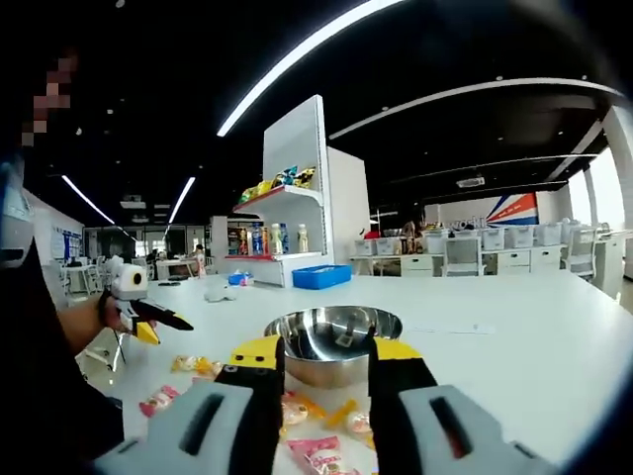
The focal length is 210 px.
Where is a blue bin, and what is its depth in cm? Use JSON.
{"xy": [315, 277], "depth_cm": 95.7}
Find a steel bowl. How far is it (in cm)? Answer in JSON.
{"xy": [326, 338], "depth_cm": 33.0}
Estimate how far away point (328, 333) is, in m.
0.34
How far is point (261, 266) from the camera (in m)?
1.16
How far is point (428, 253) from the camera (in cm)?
215.5
